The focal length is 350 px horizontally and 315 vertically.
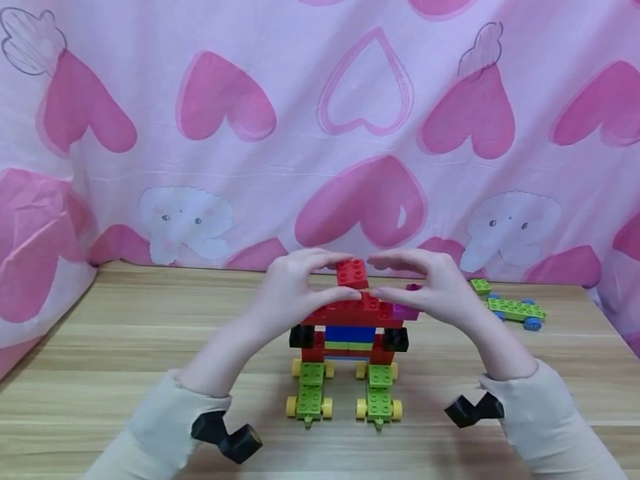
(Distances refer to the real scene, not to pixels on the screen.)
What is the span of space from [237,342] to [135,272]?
0.518 m

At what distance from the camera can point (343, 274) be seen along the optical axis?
37.5 cm

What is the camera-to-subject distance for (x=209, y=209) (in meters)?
0.661

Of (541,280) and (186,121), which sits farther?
(541,280)

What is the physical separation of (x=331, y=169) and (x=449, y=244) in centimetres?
28.3

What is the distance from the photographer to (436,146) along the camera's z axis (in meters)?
0.568

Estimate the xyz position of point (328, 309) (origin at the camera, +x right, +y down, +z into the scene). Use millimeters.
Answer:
(11, 93, 426)

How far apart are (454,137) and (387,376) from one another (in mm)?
421

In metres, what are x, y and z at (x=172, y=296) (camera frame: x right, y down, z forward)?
(-0.246, 0.106, 0.627)

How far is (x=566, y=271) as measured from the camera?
2.288ft

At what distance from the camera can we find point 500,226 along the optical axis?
0.647m

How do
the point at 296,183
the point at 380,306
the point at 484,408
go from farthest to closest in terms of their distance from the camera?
the point at 296,183 → the point at 380,306 → the point at 484,408

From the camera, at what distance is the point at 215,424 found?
326mm

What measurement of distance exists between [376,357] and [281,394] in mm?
154

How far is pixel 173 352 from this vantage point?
1.824ft

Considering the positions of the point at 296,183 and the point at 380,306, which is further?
the point at 296,183

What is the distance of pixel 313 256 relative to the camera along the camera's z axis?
36.5 centimetres

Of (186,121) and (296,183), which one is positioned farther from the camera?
(296,183)

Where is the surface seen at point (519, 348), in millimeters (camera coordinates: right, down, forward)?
(193, 117, 325)

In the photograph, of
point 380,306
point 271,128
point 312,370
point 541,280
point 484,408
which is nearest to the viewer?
point 484,408

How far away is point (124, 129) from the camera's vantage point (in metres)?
0.574

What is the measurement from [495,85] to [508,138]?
0.312ft

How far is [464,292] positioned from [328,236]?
375 millimetres
